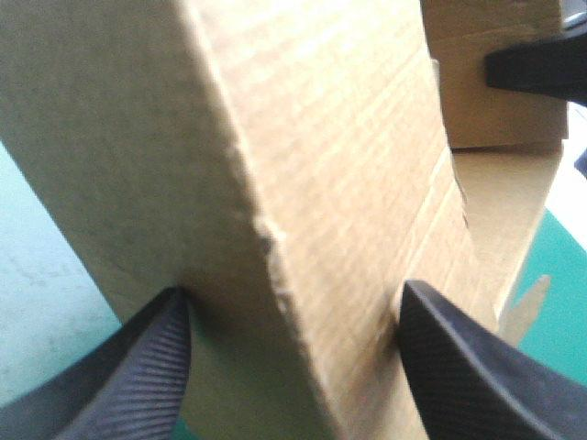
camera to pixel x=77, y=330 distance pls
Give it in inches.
14 in
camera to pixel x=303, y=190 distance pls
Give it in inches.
4 in
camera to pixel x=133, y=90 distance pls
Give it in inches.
3 in
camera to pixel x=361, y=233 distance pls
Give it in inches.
4 in
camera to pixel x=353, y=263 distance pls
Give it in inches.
4 in
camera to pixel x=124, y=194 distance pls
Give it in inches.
5 in
